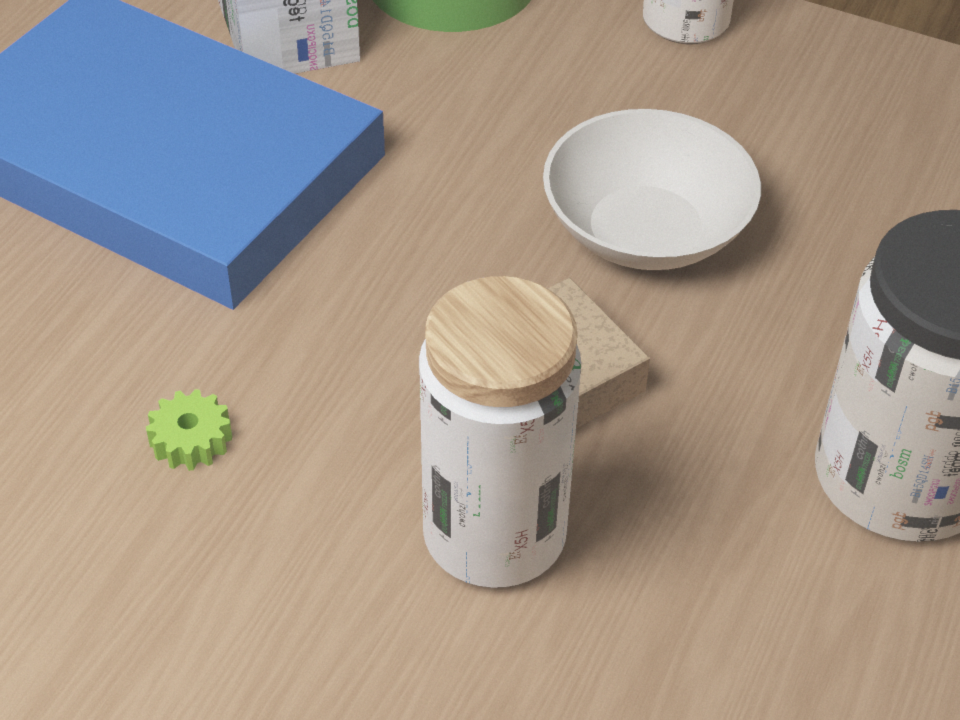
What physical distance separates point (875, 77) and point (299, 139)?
0.345m

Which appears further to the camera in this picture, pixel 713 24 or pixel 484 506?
pixel 713 24

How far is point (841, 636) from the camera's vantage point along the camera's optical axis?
28.72 inches

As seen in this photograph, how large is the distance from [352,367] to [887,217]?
0.999 feet

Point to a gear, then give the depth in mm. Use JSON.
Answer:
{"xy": [189, 429], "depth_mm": 785}

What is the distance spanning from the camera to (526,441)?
2.171 ft

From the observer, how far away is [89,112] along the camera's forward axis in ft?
2.957

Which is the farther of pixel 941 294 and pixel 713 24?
pixel 713 24

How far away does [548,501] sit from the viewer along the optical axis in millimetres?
702

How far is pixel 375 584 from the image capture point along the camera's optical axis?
2.441 feet

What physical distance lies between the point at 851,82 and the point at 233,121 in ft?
1.184

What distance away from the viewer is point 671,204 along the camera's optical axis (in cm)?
90.3

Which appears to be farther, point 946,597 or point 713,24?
point 713,24

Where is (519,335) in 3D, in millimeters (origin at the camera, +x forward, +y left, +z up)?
(655, -15, 10)

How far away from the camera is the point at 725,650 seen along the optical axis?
0.724 meters

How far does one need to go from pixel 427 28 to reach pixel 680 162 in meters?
0.194

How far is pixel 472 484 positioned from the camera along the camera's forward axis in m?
0.683

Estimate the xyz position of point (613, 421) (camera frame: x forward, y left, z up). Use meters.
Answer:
(0.808, -0.065, -0.030)
